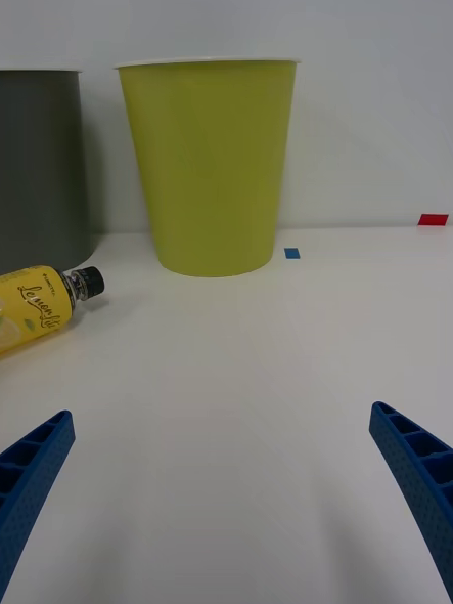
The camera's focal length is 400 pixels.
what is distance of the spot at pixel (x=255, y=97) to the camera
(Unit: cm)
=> about 39.0 cm
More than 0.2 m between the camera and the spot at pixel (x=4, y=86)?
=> yes
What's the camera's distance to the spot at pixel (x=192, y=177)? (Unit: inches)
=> about 16.8 in
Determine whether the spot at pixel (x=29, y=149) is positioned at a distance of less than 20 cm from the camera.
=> no
